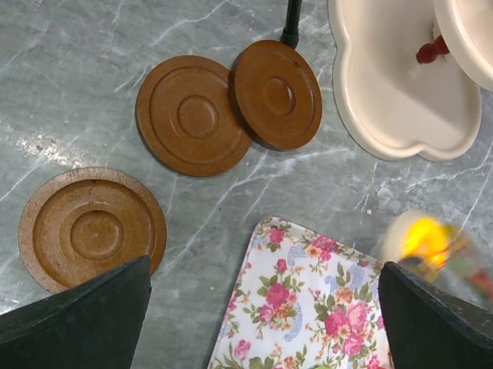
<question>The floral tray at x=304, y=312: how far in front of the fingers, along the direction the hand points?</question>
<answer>10.9 centimeters from the fingertips.</answer>
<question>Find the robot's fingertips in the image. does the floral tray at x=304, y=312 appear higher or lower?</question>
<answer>The floral tray at x=304, y=312 is lower in the image.</answer>
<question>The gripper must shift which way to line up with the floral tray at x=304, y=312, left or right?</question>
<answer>From what I can see, right.</answer>
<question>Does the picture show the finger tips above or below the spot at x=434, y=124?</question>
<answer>The finger tips appear below the spot at x=434, y=124 in the picture.</answer>
